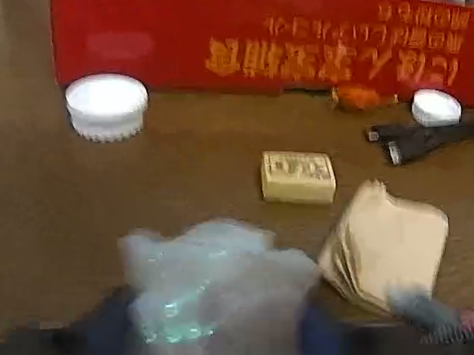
(1) To slide the white bottle cap near (105,107) toward the centre of the photo, which side of it should you push on, right or left?
[A] left
[B] right
Solution: [A] left
(2) Were this image turned on its side clockwise, would the small cream block near (302,178) be shown below or above the white bottle cap near (105,107)?
[A] below
[B] above
Solution: [A] below
